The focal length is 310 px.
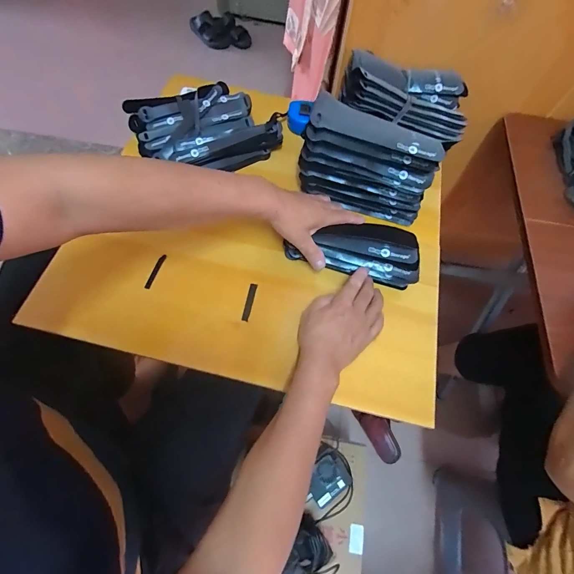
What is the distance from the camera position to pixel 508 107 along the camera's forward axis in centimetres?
65.6

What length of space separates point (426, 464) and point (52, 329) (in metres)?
0.912

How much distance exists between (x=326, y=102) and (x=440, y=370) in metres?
0.713

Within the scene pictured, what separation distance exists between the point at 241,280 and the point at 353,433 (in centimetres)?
56.1

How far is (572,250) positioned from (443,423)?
1.939 ft

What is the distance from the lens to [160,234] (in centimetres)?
51.5

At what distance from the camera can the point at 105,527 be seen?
0.321 metres

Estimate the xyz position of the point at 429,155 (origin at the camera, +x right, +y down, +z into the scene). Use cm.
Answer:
(20.9, -19.3, 46.0)

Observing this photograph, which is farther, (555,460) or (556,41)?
(556,41)

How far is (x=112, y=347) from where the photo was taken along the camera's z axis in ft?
1.438

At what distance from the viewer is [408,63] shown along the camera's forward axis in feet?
2.030

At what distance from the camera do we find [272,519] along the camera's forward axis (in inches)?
11.49

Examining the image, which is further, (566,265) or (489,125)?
(489,125)

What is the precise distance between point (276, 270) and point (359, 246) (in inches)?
5.24

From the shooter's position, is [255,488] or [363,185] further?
[363,185]

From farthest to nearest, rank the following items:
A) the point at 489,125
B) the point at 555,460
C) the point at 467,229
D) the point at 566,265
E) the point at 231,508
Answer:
the point at 467,229 > the point at 489,125 > the point at 566,265 > the point at 555,460 > the point at 231,508

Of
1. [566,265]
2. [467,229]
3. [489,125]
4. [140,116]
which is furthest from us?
[467,229]

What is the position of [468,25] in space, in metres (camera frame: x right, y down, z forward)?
(0.317, -0.455, 0.548)

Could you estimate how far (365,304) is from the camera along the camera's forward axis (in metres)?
0.448

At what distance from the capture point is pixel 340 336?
16.39 inches

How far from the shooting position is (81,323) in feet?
1.456

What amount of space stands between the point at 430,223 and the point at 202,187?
1.344 feet

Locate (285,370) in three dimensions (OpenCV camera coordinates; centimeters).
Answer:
(-0.2, 11.5, 43.4)
